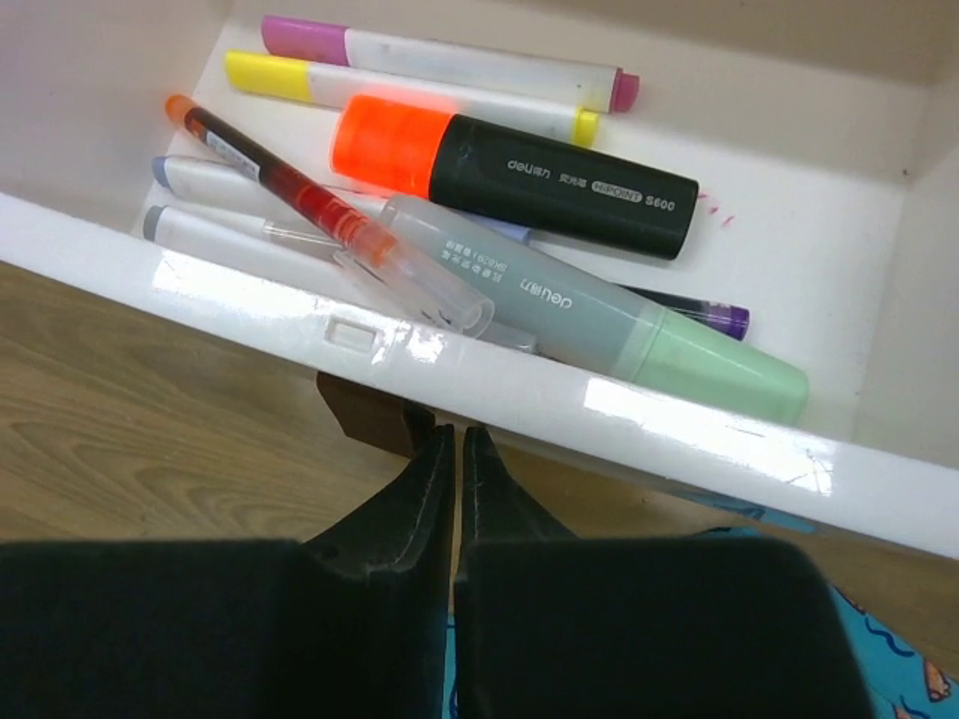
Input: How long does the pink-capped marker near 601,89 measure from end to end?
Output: Around 12.1 cm.
